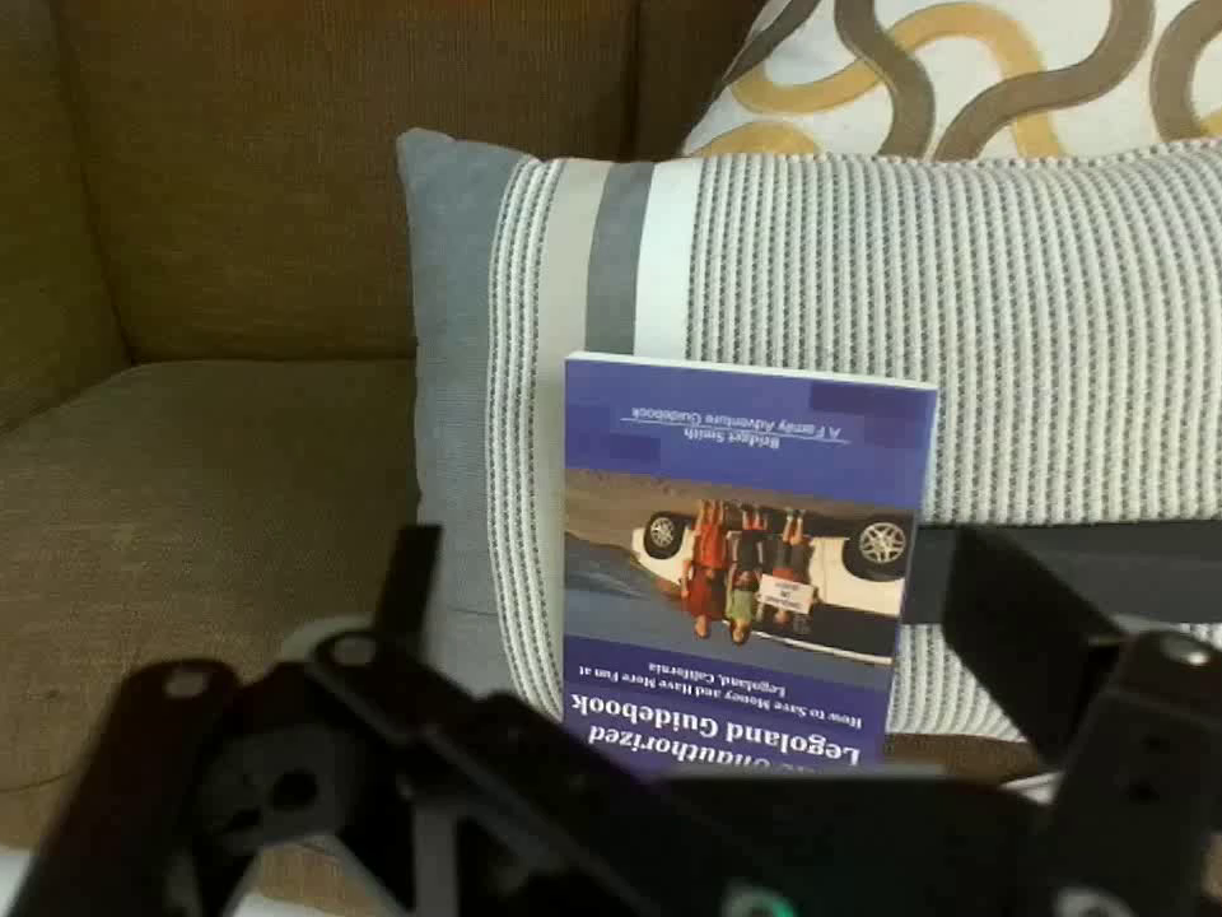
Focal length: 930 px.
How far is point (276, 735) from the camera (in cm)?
11.0
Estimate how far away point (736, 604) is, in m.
0.44
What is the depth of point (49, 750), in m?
0.77
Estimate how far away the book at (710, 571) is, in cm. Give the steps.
Actual size ≈ 15.3 cm
Edge pixels: (565, 559), (904, 588)
Apparent size = √((904 - 565)² + (588 - 559)²) = 340 px
Distance = focal length × actual size / apparent size = 930 × 15.3 / 340 = 41.9 cm
